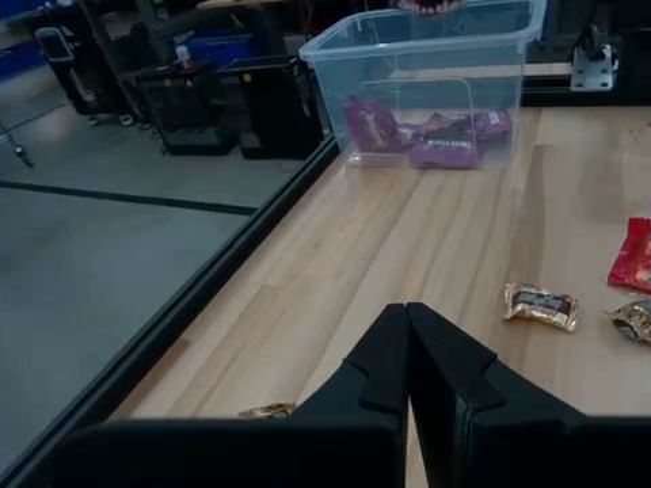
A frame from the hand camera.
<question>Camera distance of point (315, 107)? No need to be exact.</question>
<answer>8ft</answer>
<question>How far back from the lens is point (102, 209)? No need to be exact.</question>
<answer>9ft</answer>
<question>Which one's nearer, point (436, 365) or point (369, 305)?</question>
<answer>point (436, 365)</answer>
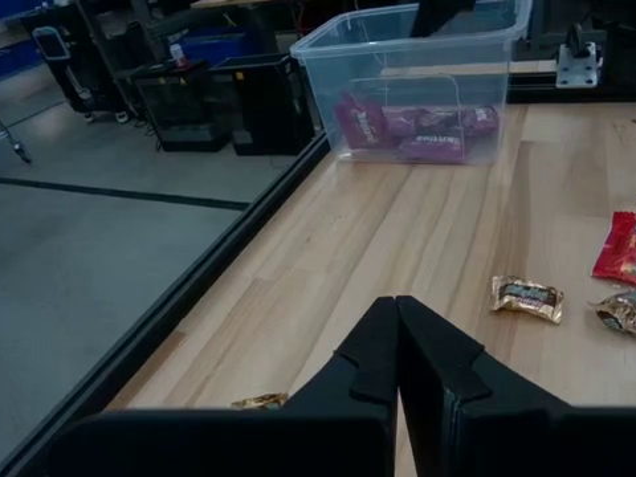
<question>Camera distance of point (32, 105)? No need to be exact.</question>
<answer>15ft</answer>
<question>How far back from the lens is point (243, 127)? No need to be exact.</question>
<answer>9ft</answer>
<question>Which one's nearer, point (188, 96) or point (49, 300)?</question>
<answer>point (49, 300)</answer>
